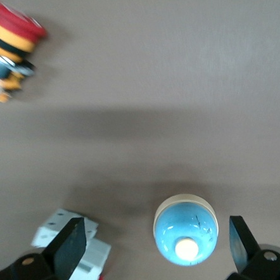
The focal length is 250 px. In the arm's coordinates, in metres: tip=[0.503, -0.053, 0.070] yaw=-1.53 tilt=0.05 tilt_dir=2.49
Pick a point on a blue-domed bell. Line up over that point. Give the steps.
Blue-domed bell: pixel (185, 230)
Where the gripper would land: (163, 179)
Error right in the image ≈ 0.021 m
Error up in the image ≈ -0.033 m
Image right, in the arm's axes = (cos(yaw), sin(yaw)) = (cos(-1.53), sin(-1.53)) = (0.041, -0.999)
Image up, in the arm's axes = (-sin(yaw), cos(yaw)) = (0.999, 0.041)
Move = error right × image right + error up × image up = 0.021 × (0.041, -0.999) + (-0.033) × (0.999, 0.041) = (-0.032, -0.022) m
Goal = tip + move = (0.503, -0.053) + (-0.032, -0.022) = (0.471, -0.075) m
Distance to move = √((-0.032)² + (-0.022)²) = 0.039 m
Lined up already (within 0.02 m)? 0.039 ≥ 0.02, so no
